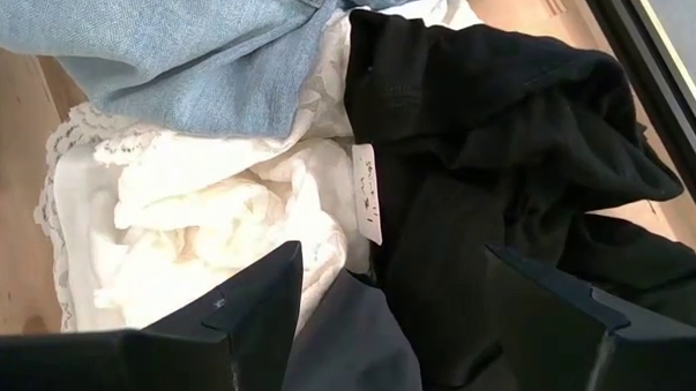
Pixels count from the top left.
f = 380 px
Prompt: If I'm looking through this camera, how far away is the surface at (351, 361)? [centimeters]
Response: 18.1 cm.

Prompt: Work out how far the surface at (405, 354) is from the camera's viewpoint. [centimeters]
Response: 18.1 cm.

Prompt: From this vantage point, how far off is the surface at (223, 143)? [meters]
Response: 0.197 m.

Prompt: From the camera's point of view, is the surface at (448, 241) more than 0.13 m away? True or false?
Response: True.

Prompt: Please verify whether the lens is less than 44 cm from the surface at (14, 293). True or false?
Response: True.

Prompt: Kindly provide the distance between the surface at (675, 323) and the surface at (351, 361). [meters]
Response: 0.145 m.

